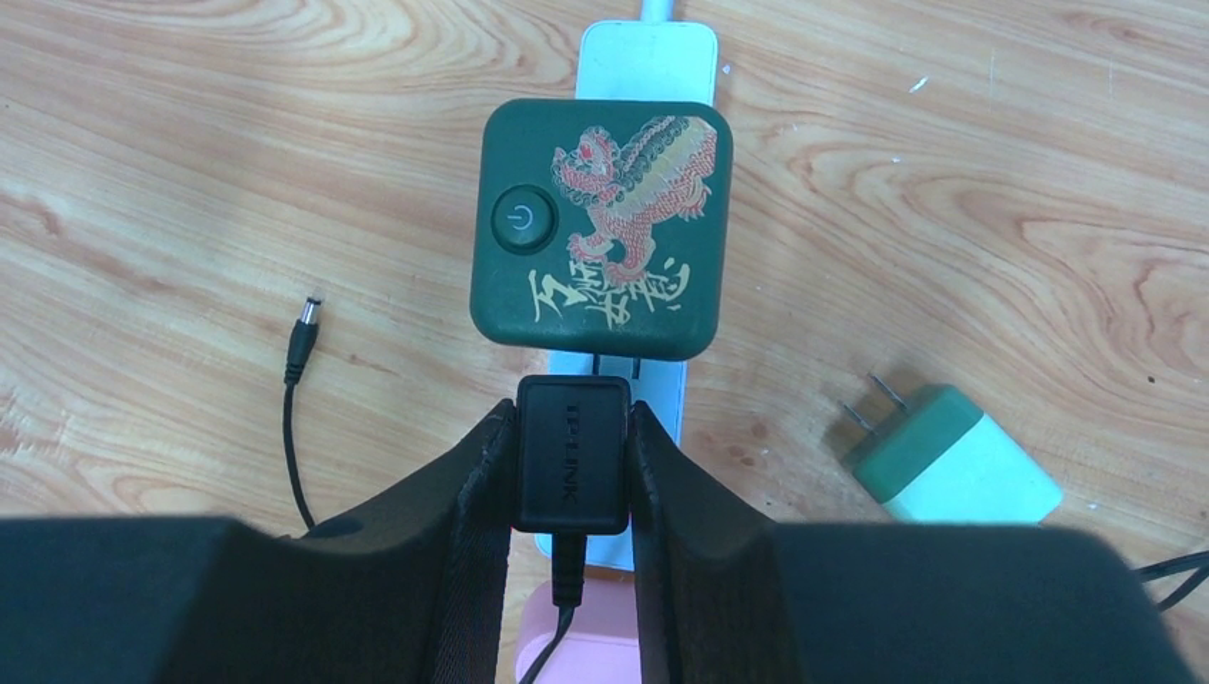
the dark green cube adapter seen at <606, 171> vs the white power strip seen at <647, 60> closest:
the dark green cube adapter
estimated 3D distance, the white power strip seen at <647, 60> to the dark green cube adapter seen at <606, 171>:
8 cm
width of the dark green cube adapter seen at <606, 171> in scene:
5 cm
